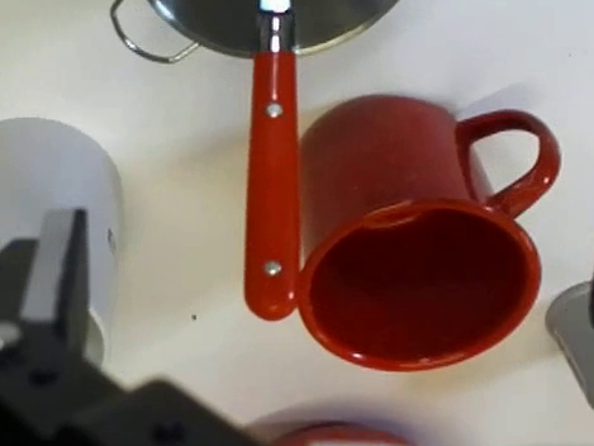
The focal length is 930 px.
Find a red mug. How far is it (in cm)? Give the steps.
Position in the image: (418, 288)
Endpoints: (403, 370), (436, 105)
Apparent size = √((436 - 403)² + (370 - 105)²) = 267 px
Physical size ≈ 10.9 cm
Depth = focal length · physical size / apparent size = 930 · 10.9 / 267 = 38.0 cm
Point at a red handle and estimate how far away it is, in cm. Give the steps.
Position in the image: (271, 159)
Endpoints: (272, 52), (272, 319)
Apparent size = 319 - 52 = 267 px
Physical size ≈ 8.4 cm
Depth = focal length · physical size / apparent size = 930 · 8.4 / 267 = 29.3 cm
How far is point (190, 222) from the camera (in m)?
0.440
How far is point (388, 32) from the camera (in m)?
0.380
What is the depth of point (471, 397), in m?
0.509
